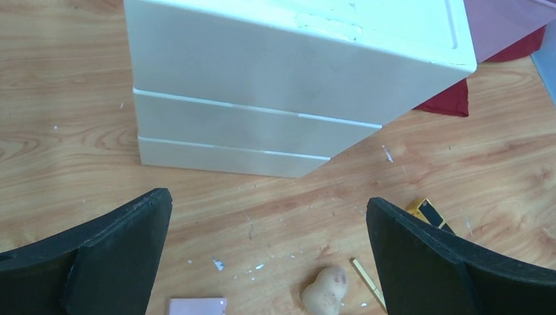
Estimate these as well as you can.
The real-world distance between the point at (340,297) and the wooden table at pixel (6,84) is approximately 15.1 inches.
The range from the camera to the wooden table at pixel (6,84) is 12.6 inches.
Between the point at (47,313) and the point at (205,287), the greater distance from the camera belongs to the point at (205,287).
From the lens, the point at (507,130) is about 21.0 inches away.
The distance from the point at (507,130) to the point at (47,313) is 24.4 inches.
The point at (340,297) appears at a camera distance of 13.2 inches.
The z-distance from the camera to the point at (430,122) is 19.1 inches.
